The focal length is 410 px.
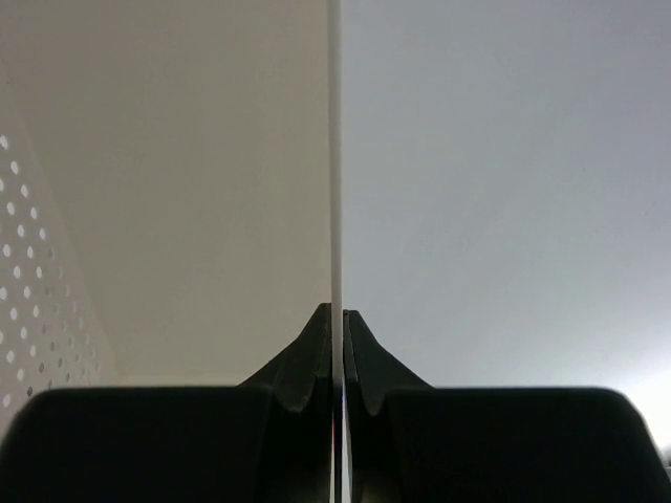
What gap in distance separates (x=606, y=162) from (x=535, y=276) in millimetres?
207

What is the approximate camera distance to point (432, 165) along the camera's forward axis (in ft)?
1.865

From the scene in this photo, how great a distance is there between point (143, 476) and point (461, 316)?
75.1 centimetres

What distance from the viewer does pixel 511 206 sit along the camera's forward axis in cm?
60.6

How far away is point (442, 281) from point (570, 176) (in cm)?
24.6

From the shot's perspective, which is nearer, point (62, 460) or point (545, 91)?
point (62, 460)

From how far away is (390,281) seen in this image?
2.264ft

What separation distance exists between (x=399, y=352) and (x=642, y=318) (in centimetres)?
44.8

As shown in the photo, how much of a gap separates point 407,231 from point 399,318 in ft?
0.603

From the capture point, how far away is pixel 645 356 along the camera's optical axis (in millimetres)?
817

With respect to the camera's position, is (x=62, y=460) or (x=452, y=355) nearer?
(x=62, y=460)

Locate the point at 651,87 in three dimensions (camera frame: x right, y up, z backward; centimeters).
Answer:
(38.1, 20.9, -50.4)

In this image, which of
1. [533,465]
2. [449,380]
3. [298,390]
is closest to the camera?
[533,465]

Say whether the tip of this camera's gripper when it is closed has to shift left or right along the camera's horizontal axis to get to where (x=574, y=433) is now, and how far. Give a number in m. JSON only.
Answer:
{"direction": "right", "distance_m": 0.020}

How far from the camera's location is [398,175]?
579 mm

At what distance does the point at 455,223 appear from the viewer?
62.4 centimetres

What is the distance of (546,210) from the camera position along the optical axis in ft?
1.999

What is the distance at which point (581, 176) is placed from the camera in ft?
1.888

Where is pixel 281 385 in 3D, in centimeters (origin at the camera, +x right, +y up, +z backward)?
(-1.1, -2.4, -7.7)

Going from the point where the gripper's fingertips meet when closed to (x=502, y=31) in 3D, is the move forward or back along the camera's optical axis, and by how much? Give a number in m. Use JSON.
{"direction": "forward", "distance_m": 0.323}

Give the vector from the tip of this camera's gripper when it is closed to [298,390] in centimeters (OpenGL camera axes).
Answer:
(-0.5, -0.2, 7.5)

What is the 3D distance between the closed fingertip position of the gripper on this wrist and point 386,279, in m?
0.543

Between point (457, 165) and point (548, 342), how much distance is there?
1.417 feet

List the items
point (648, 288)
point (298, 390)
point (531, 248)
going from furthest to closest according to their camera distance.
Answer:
point (648, 288), point (531, 248), point (298, 390)

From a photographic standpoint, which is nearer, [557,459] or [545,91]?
[557,459]

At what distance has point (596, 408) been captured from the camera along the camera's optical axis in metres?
0.033

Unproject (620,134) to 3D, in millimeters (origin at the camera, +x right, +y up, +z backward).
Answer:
(367, 161, -540)
